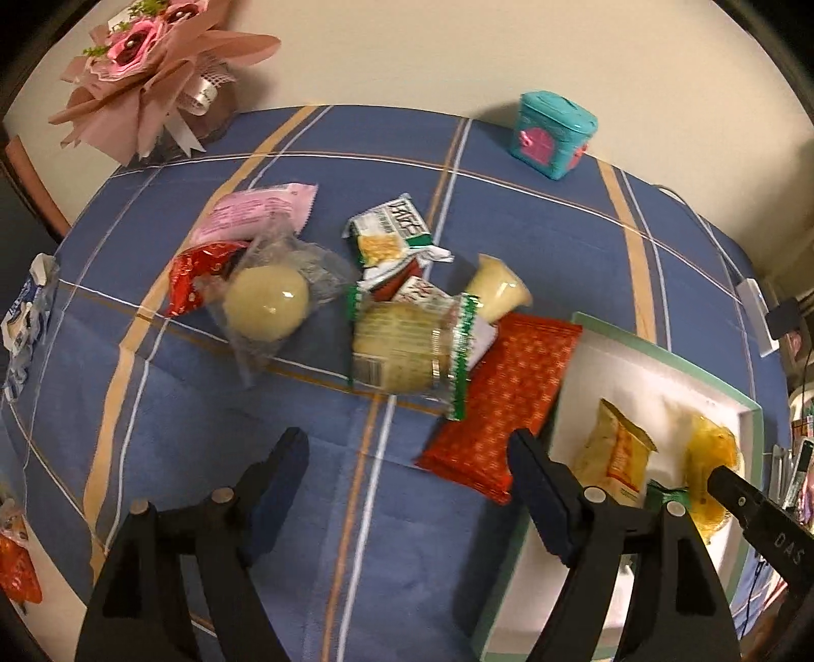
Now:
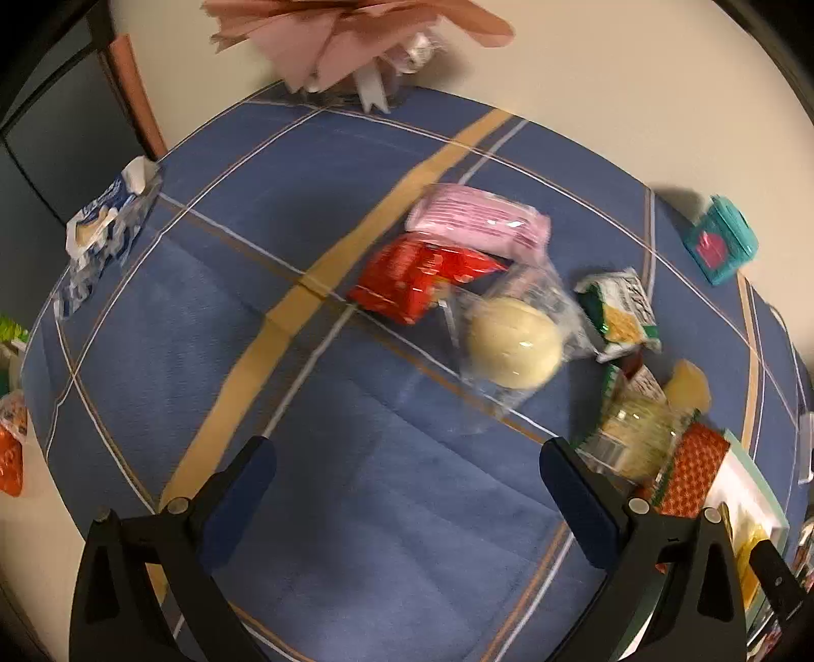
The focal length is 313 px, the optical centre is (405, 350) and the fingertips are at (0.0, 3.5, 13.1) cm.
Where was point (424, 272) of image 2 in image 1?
[181, 274]
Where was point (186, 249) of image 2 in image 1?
[76, 316]
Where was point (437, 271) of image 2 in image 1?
[189, 270]
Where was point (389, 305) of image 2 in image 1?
[171, 307]
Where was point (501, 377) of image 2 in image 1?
[251, 333]
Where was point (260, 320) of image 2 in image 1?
[117, 351]
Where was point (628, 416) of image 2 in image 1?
[371, 329]
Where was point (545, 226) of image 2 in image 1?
[310, 194]
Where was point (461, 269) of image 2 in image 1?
[211, 261]
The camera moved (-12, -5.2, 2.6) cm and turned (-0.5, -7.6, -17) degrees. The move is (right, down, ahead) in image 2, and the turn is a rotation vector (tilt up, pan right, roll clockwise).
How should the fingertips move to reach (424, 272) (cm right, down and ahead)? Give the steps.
Same point in image 1: (181, 274)
Lens distortion: too large to triangulate
Depth ≈ 16.5 cm
Right of the camera = (x - centre x) * depth / focal length = (424 - 405) * 16.5 / 313 = 1.0 cm
Down from the camera = (y - centre y) * depth / focal length = (272 - 350) * 16.5 / 313 = -4.1 cm
Offset = (right, down, depth) - fingertips = (1.0, -4.1, 16.5) - (0.0, 3.5, 13.1) = (1.0, -7.6, 3.4) cm
If I closed now, would that point be between the fingertips? no
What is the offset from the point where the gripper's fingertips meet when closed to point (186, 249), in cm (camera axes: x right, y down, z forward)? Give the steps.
Same point in image 1: (76, 316)
Lens distortion: too large to triangulate
Depth ≈ 22.5 cm
Right of the camera ≈ -20.0 cm
Down from the camera ≈ -9.2 cm
Offset = (right, down, depth) - fingertips = (-20.0, -9.2, 22.5) - (0.0, 3.5, 13.1) = (-20.0, -12.7, 9.4) cm
If I closed now, would that point be between the fingertips? no
